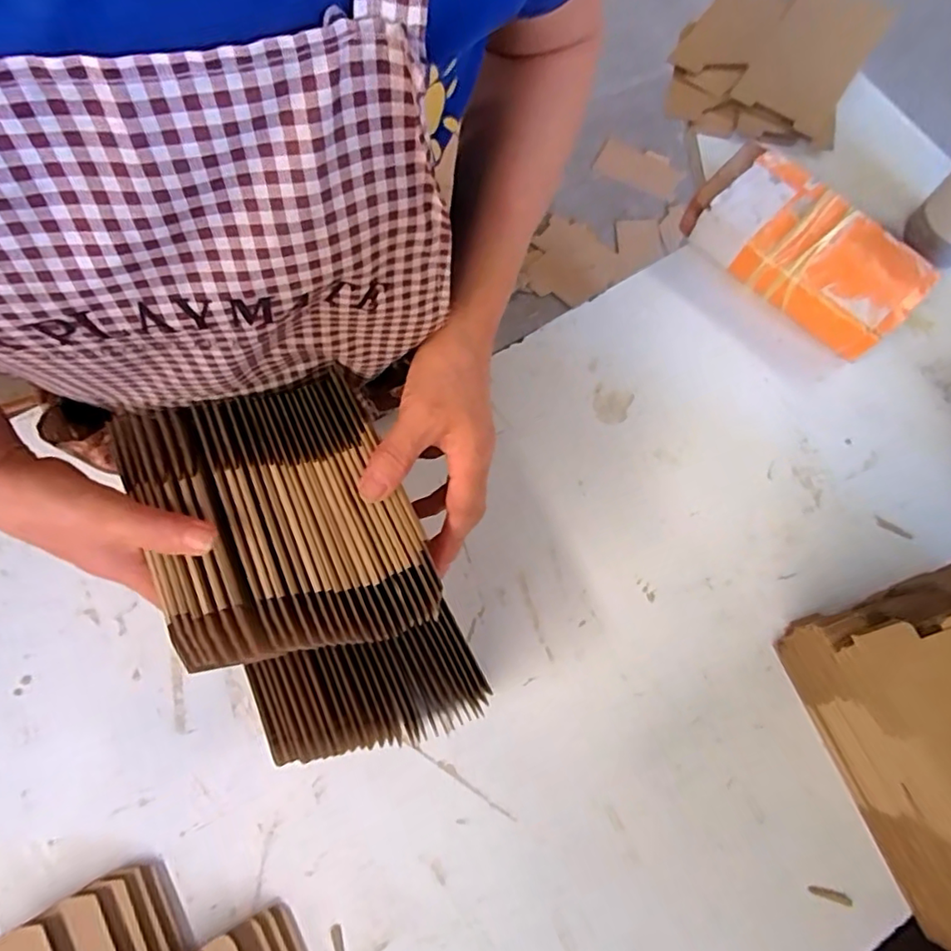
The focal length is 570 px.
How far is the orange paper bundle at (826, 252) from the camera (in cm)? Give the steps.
Edge pixels: (711, 177), (903, 321)
True size ≈ 24.6 cm
Apparent size = sqrt((903 - 711)^2 + (321 - 177)^2) = 240 px
Depth = focal length * true size / apparent size = 570 * 24.6 / 240 = 58.4 cm
